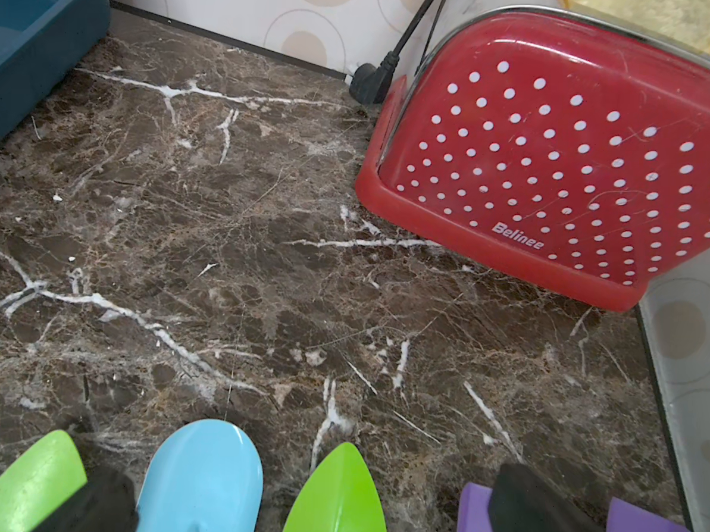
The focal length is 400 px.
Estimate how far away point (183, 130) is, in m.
0.39
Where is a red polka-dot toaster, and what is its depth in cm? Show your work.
Pixel: (571, 150)
Edges: (539, 285), (630, 31)
Size in pixels = sqrt((630 - 539)^2 + (285 - 31)^2) = 270 px
True size ≈ 19.5 cm
Distance = focal length * true size / size in pixels = 400 * 19.5 / 270 = 28.9 cm
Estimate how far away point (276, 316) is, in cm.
32.1
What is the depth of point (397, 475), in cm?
28.5
